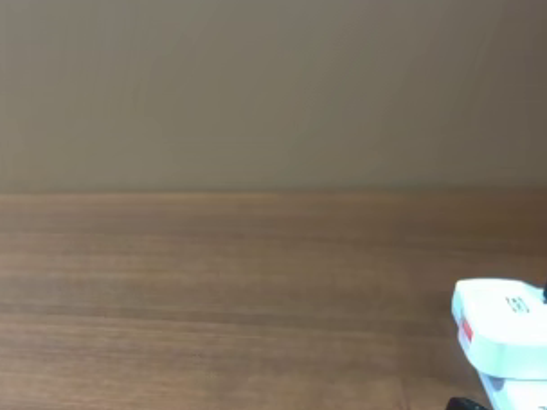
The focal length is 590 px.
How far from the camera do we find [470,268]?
49.9cm

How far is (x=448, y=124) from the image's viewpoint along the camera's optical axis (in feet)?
2.00

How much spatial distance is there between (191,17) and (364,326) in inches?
12.85

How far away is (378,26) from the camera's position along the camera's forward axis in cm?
56.7

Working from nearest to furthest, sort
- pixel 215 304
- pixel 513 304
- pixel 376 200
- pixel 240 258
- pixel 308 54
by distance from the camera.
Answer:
pixel 513 304 → pixel 215 304 → pixel 240 258 → pixel 308 54 → pixel 376 200

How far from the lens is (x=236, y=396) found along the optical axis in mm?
356

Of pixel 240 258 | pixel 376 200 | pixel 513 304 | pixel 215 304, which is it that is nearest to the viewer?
pixel 513 304

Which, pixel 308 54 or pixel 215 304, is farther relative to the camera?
pixel 308 54

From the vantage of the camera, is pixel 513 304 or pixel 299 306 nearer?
pixel 513 304

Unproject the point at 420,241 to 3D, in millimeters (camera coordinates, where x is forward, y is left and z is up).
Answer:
(537, -123, -32)

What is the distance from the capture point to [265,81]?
23.04 inches

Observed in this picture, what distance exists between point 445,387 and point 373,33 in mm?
332

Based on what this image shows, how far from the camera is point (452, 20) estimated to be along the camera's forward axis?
0.57 metres

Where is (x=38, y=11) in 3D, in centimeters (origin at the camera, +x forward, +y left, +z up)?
(54.6, 23.1, 19.3)

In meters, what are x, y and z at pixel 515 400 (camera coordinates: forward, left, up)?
(0.334, -0.124, -0.103)

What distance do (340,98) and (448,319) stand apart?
249 mm

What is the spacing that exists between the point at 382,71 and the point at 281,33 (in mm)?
102

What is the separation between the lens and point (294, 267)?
495 millimetres

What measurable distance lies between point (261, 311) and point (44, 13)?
363 millimetres

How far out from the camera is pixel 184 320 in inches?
16.62

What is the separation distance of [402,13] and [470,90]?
0.329 ft

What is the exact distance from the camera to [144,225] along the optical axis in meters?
0.56
